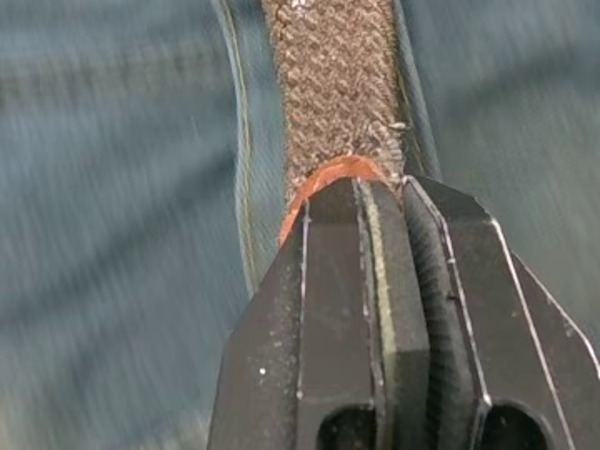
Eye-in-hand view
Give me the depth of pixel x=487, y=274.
Around 6.8 cm
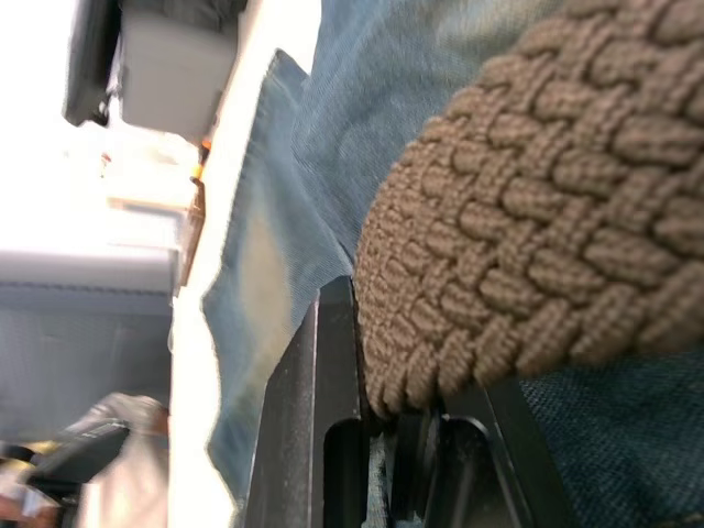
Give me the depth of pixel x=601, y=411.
Around 7.8 cm
